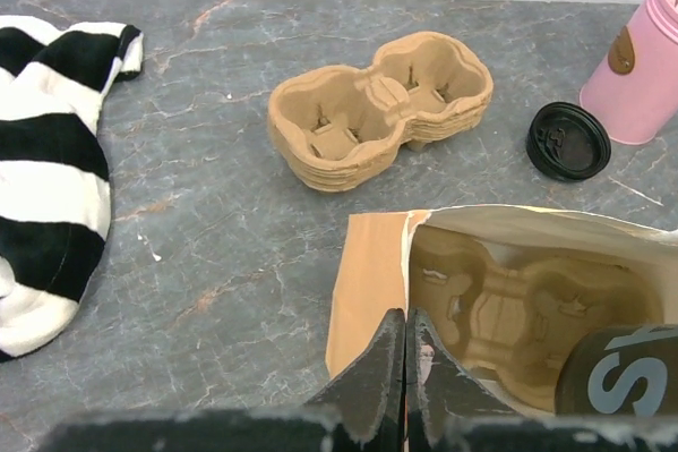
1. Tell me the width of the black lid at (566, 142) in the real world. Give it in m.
0.094 m
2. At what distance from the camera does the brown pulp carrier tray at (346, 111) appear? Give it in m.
0.463 m
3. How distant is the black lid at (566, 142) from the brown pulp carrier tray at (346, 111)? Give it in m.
0.243 m
